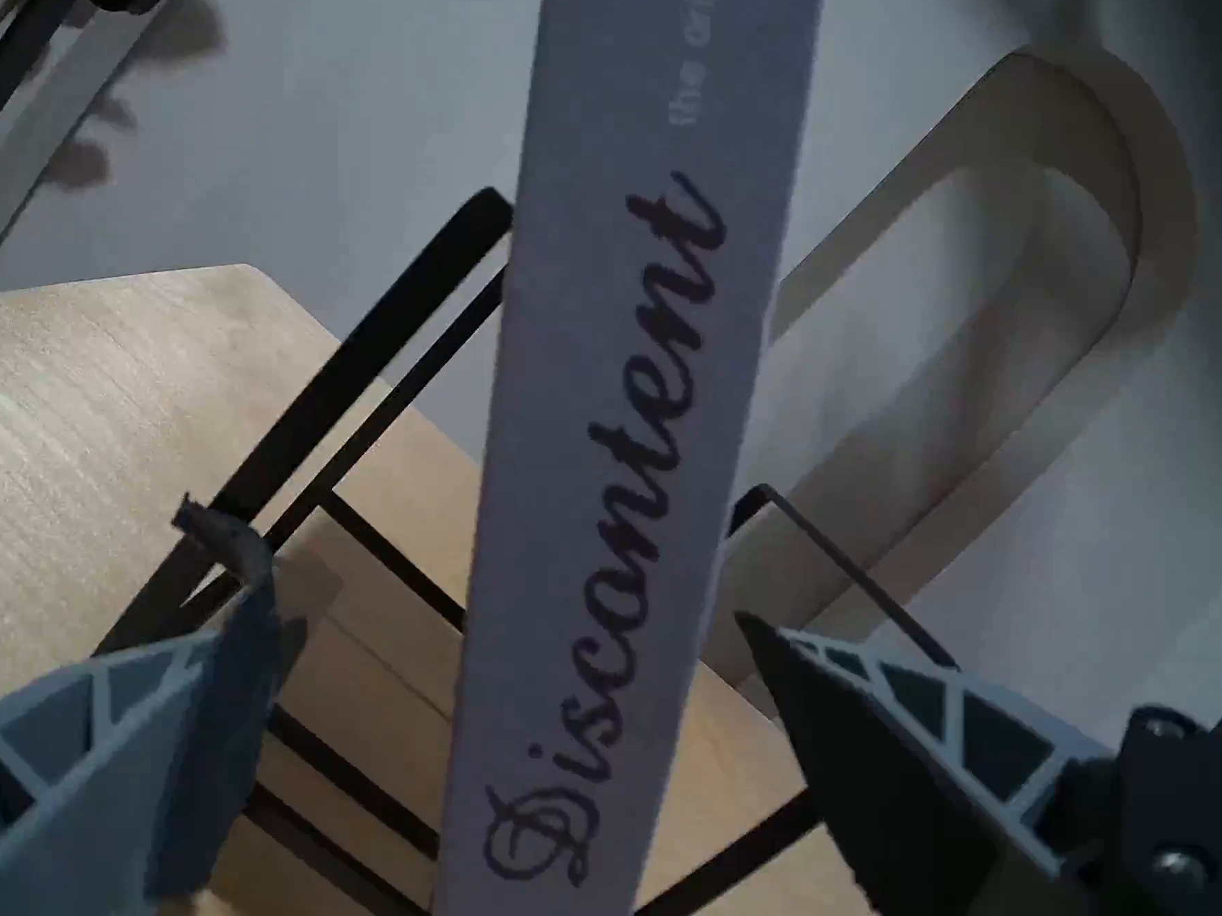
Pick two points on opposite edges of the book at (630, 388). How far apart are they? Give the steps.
True size ≈ 3.0 cm
Edge pixels: (492, 371), (752, 404)
Apparent size = √((752 − 492)² + (404 − 371)²) = 262 px
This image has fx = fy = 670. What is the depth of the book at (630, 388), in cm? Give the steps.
Depth = focal length × true size ÷ apparent size = 670 × 3.0 ÷ 262 = 7.7 cm
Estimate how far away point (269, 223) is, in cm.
139.3
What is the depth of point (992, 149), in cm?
140.7
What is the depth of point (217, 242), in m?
1.398
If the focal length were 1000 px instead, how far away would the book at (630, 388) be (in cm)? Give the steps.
Depth = focal length × true size ÷ apparent size = 1000 × 3.0 ÷ 262 = 11.5 cm
